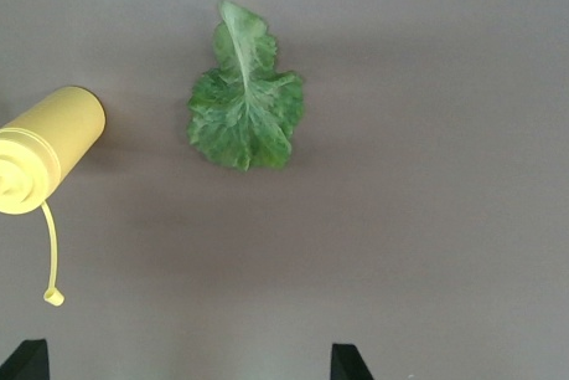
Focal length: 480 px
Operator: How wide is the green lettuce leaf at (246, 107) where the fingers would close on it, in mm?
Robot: 107 millimeters
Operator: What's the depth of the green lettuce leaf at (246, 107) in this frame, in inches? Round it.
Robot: 19 inches
